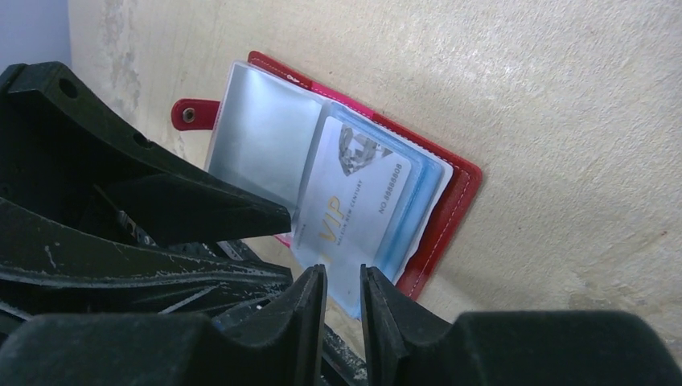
How far should the end effector advance along its axis to be level with the dark-red wallet at [447, 211]? [cm] Tell me briefly.
1.6 centimetres ahead.

Tell me the sideways distance I'd have to cover to line up with the dark-red wallet at [447, 211]. [cm] Answer in a sentence.
My estimate is 4.5 centimetres right.

